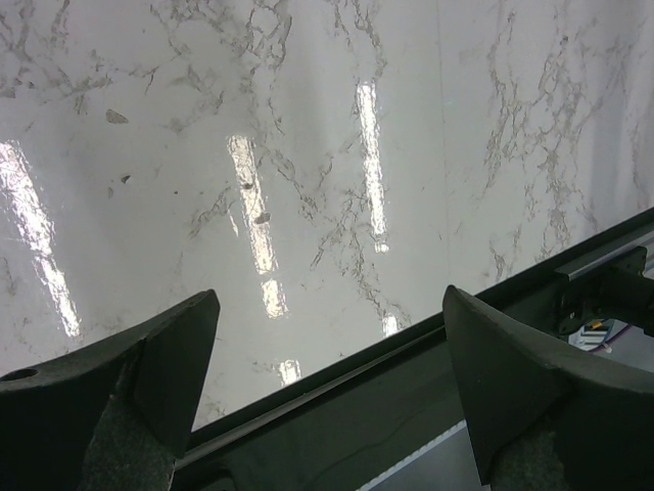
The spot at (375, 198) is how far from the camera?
32 centimetres
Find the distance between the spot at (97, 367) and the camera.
8 centimetres
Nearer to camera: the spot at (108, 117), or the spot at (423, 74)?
The spot at (108, 117)
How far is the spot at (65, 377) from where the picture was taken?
7 centimetres
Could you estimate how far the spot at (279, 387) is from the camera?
32 centimetres
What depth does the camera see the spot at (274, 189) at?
27 centimetres
